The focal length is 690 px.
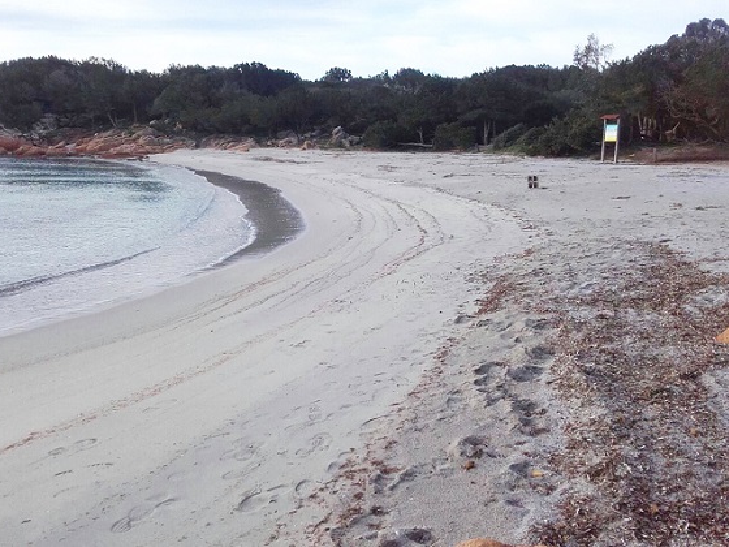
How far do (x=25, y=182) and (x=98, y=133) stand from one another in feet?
111

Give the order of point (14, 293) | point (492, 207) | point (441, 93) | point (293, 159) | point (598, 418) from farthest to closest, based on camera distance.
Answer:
point (441, 93) > point (293, 159) > point (492, 207) > point (14, 293) > point (598, 418)

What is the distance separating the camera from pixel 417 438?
3.66 m

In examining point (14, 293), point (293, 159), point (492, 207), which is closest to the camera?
point (14, 293)

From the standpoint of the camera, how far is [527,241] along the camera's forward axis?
968 centimetres

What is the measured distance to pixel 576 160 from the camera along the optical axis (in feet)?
79.3

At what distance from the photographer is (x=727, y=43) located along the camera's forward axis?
2477cm

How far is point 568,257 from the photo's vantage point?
8237 millimetres

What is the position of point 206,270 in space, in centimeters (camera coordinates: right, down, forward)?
(-228, -5, 987)

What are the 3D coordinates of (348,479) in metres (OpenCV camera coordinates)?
(-0.08, 0.99, 3.28)

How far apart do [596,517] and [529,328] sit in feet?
8.80

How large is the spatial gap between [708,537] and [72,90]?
227 feet

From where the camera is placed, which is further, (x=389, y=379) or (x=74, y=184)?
(x=74, y=184)

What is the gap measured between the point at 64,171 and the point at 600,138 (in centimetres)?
2664

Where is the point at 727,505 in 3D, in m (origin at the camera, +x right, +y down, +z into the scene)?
(1.48, 0.95, 2.80)

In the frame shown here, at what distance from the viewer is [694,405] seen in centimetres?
379

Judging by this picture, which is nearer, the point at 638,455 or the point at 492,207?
the point at 638,455

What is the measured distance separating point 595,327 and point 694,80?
845 inches

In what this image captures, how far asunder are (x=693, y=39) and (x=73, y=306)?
28182 millimetres

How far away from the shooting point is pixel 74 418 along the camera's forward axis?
4.29 m

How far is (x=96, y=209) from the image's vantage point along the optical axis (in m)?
18.7

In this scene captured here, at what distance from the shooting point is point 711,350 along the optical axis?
462 cm

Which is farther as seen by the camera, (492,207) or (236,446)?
(492,207)
